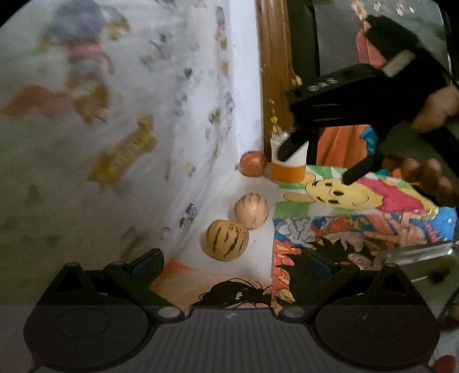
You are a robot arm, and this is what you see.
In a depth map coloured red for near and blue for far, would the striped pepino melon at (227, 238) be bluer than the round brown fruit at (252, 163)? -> no
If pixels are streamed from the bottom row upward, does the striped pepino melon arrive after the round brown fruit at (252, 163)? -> no
